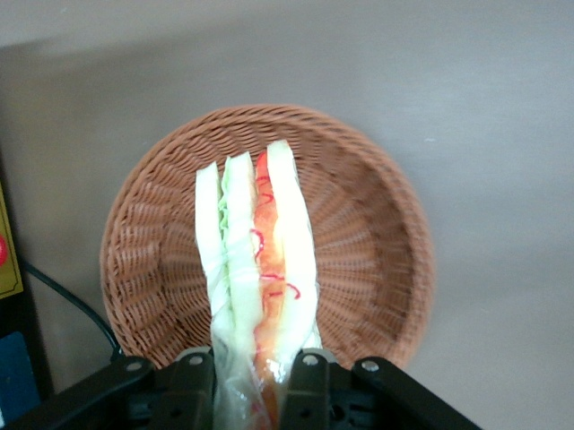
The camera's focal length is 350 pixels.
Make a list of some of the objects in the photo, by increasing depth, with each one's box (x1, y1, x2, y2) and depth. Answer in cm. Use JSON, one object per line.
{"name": "brown wicker basket", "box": [100, 105, 434, 367], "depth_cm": 33.6}
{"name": "yellow emergency stop box", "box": [0, 183, 23, 299], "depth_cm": 34.4}

